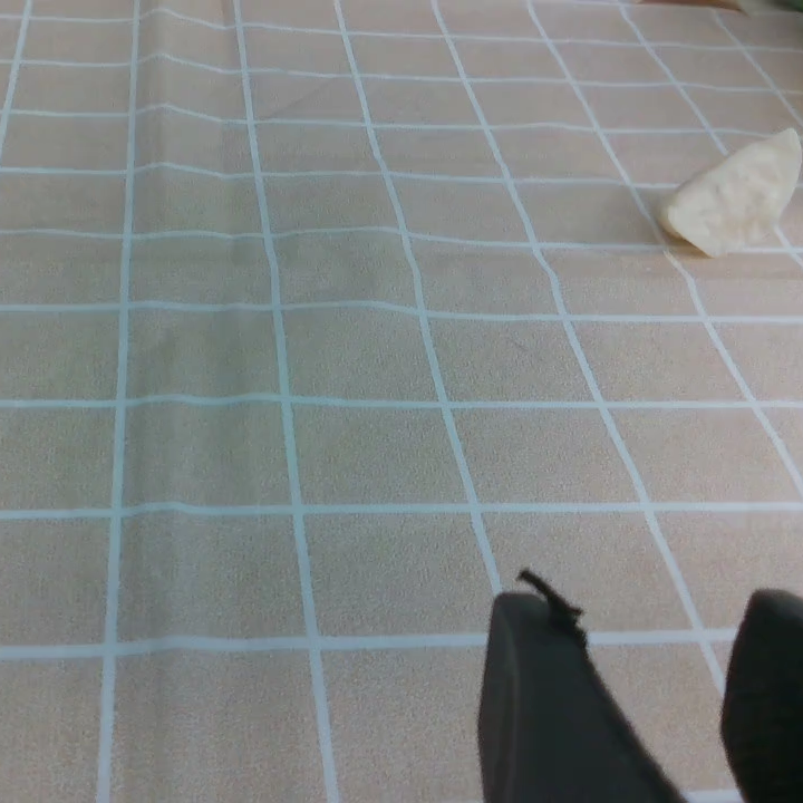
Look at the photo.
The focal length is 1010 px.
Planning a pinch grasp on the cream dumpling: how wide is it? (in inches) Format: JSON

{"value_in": 1.3}

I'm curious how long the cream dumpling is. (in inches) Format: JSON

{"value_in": 2.1}

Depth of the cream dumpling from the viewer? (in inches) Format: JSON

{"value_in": 14.7}

